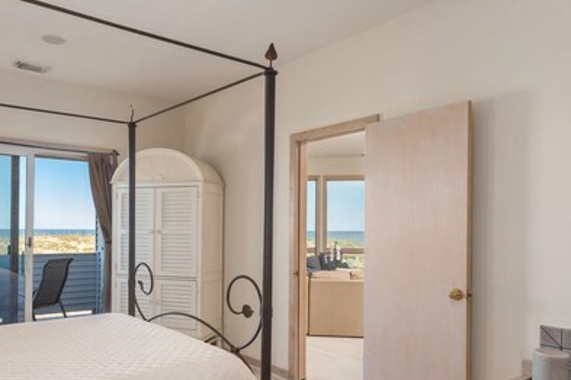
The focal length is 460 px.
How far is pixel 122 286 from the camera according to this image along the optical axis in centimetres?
427

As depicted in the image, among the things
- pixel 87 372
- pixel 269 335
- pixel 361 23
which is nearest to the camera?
pixel 87 372

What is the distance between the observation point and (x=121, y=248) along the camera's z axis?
4321mm

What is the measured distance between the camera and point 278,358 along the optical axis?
3.88 m

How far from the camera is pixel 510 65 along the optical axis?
105 inches

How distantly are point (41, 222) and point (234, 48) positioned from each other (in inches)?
97.1

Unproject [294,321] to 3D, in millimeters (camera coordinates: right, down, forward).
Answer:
(63, 1093, 3772)

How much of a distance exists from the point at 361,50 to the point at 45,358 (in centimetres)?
283

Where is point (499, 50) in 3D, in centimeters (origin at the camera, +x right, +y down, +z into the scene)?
(115, -76, 272)

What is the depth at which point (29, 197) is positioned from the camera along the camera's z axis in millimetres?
4106

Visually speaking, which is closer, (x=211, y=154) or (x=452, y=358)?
(x=452, y=358)

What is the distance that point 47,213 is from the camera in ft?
13.9

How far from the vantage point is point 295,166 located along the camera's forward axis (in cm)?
387

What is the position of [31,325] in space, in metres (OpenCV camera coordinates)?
(-1.44, 0.77, 2.41)

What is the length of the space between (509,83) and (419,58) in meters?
0.61

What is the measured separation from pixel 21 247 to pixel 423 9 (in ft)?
12.7

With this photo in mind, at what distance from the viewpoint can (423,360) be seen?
2.82 m

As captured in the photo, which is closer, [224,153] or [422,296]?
[422,296]

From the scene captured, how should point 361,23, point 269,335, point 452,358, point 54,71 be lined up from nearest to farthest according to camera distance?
point 269,335 → point 452,358 → point 361,23 → point 54,71

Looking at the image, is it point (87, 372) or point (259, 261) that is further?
point (259, 261)

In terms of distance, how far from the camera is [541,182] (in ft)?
8.24

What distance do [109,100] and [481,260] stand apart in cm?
375

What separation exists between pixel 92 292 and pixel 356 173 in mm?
4394
